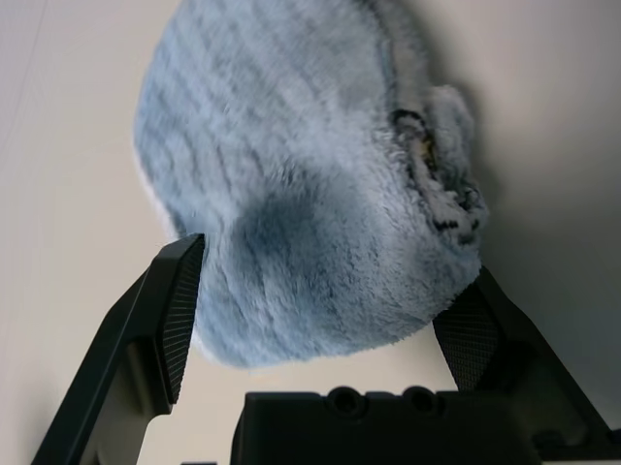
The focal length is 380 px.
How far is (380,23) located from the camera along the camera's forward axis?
11.3cm

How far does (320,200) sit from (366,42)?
49 mm

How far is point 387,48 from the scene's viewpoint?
11.2 cm

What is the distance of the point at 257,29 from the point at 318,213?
6.5 centimetres

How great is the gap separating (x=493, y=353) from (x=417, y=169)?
1.99 inches

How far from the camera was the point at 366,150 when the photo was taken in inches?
4.38

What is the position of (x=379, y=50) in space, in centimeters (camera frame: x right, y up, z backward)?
(2.2, 5.4, -11.2)

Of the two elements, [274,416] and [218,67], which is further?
[218,67]

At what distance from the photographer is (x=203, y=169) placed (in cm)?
14.5

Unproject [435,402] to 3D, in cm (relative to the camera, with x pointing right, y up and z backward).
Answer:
(2.3, -3.0, -6.6)

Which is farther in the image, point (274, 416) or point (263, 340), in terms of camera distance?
point (263, 340)

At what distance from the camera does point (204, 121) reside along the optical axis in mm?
142

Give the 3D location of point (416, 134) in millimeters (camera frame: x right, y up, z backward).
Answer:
(31, 28, -108)

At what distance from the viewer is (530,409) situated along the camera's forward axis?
3.30 inches

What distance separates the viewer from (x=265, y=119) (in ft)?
0.430

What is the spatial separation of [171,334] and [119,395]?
19mm

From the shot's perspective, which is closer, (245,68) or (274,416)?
(274,416)

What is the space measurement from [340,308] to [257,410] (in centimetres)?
5.7

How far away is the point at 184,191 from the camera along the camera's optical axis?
5.97 inches

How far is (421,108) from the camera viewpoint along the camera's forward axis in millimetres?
112
